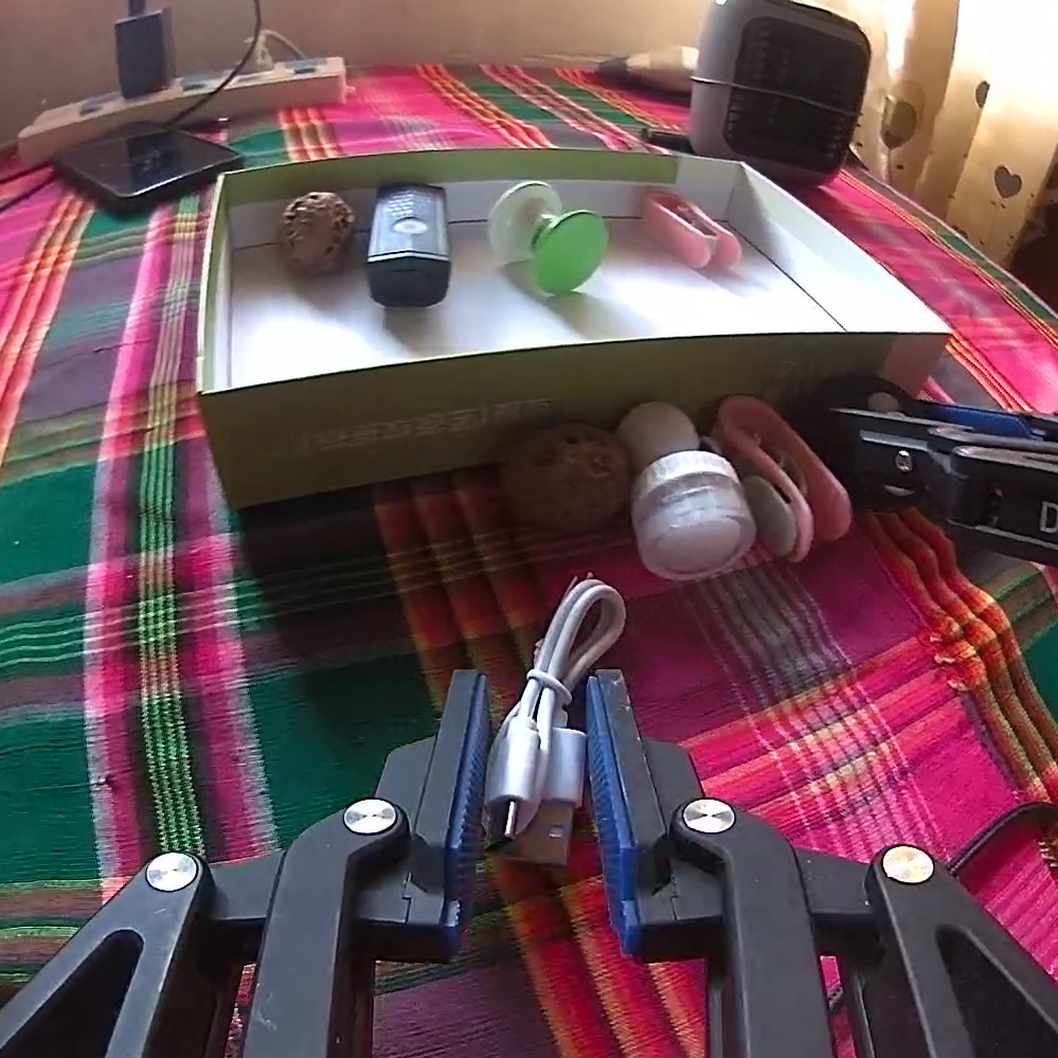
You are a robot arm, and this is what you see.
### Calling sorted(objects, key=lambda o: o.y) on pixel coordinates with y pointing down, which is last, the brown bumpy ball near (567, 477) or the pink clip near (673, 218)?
the brown bumpy ball

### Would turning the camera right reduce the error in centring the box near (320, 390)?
no

